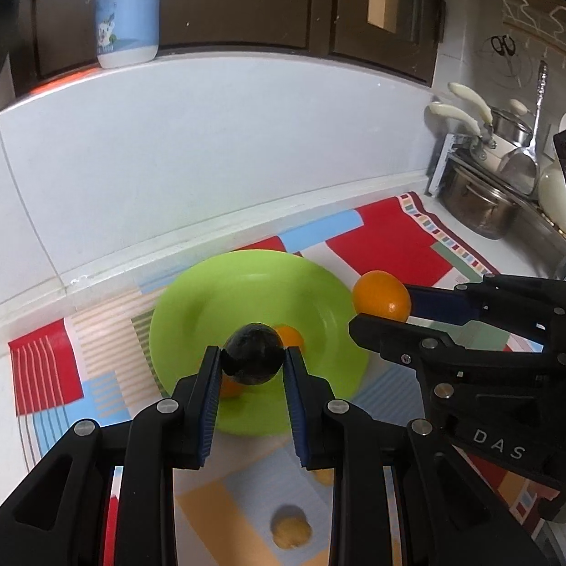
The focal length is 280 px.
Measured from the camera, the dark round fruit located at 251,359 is 10.7cm away.
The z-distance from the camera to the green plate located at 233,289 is 31.3cm.
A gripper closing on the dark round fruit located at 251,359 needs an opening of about 2.4cm.
